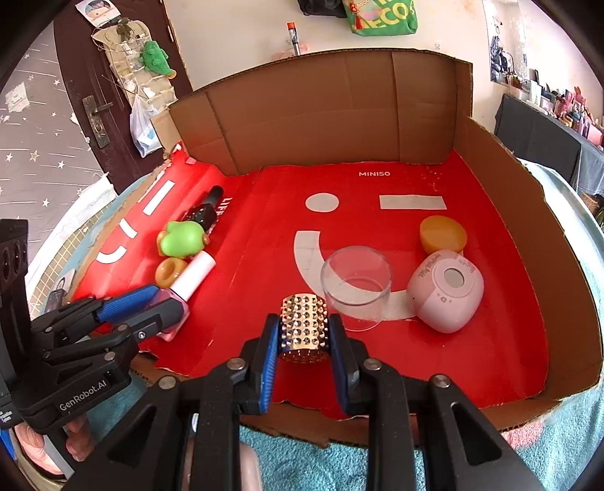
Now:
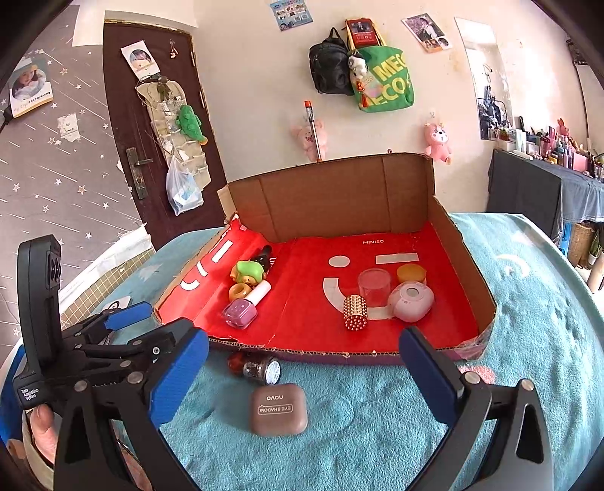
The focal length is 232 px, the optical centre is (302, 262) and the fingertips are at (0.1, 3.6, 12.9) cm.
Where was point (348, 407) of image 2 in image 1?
[327, 482]
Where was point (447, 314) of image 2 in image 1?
[501, 318]
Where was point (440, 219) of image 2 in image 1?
[487, 152]
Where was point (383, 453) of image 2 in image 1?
out of view
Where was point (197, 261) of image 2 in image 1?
[120, 218]
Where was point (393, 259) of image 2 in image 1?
[407, 203]
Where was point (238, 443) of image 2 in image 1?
out of view
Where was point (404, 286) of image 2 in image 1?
[439, 262]
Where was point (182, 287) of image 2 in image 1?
[100, 262]
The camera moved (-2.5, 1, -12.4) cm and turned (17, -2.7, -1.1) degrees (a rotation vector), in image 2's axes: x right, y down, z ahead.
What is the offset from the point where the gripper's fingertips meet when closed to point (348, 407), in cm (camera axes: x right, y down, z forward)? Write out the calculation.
In image 1: (327, 482)
Lens distortion: too large to triangulate
Depth ≈ 16.6 cm
Right of the camera ≈ 3.8 cm
Down from the camera ≈ 12.2 cm
From the fingertips = (right, down, depth) - fingertips = (3.8, 12.2, 16.6) - (0.1, 3.6, 12.9) = (3.7, 8.6, 3.7) cm
Between the fingers? no
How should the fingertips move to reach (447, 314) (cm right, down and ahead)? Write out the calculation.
In image 1: (501, 318)
Lens distortion: too large to triangulate
Depth ≈ 20.5 cm
Right of the camera ≈ 15.3 cm
Down from the camera ≈ 5.5 cm
From the fingertips = (right, down, depth) - fingertips = (15.3, 5.5, 20.5) - (0.1, 3.6, 12.9) = (15.2, 1.9, 7.6) cm
Between the fingers? no
